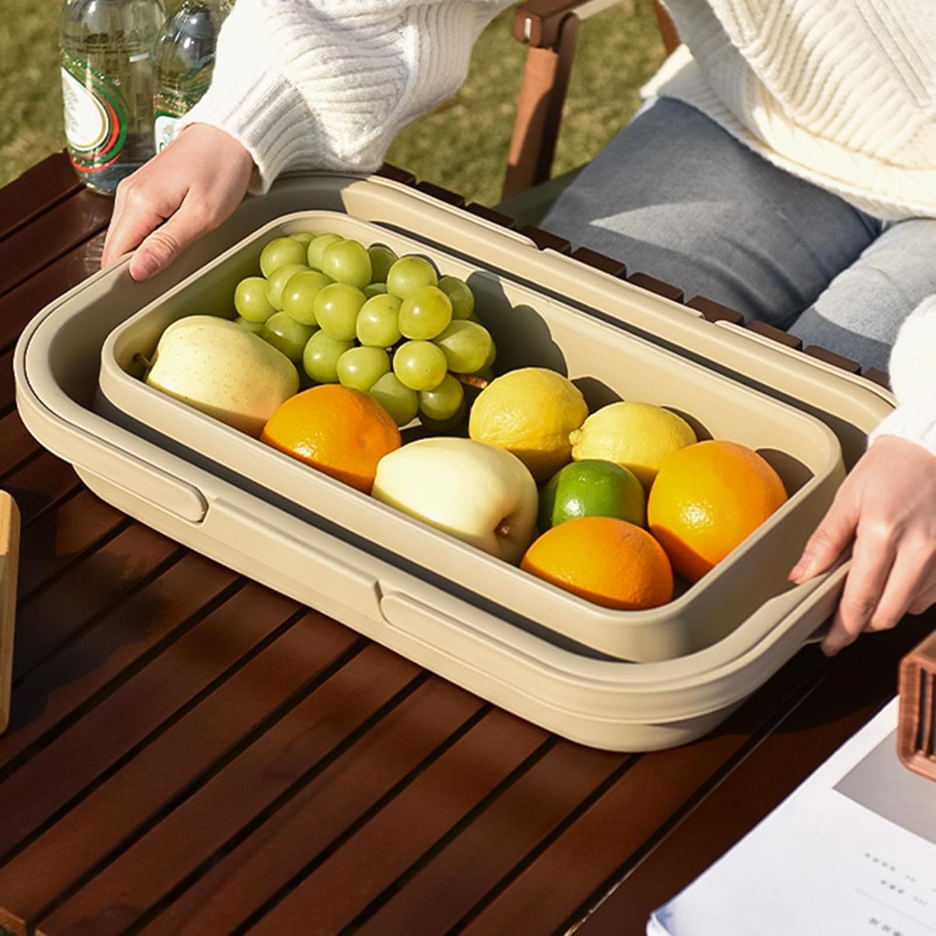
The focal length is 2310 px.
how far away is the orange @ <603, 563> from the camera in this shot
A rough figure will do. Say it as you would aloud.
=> four feet
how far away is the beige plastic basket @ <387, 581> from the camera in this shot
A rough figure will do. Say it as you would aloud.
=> four feet
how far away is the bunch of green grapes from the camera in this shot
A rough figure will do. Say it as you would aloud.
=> four feet
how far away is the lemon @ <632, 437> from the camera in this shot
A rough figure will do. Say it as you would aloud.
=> four feet
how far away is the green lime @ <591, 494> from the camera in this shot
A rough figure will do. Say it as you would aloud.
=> four feet
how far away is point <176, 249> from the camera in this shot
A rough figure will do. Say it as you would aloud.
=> four feet
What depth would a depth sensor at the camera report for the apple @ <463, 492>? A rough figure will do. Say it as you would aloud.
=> four feet
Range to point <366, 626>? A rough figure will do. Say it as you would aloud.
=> four feet
